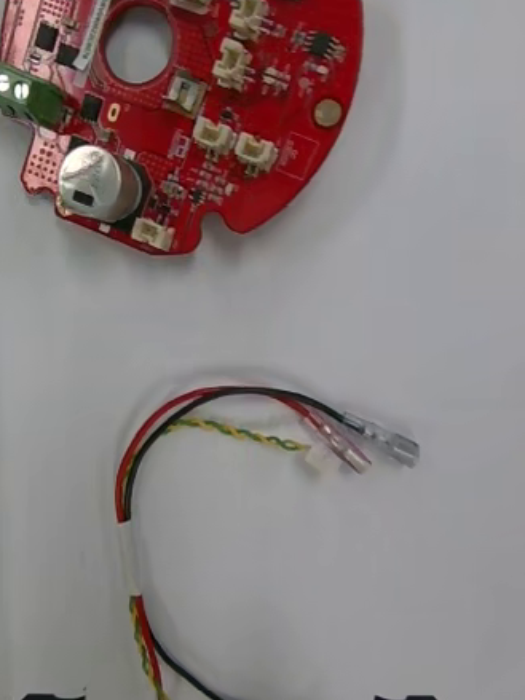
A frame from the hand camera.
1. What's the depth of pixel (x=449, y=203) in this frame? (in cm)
Maybe 16.9 centimeters.
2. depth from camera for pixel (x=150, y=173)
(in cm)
That's 16.0 centimeters.
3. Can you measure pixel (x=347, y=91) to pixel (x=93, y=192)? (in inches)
Estimated: 2.5 inches.
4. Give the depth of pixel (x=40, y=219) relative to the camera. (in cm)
About 17.1 centimeters.
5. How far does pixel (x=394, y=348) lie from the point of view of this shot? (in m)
That's 0.175 meters.
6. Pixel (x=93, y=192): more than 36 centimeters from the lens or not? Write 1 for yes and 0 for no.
0
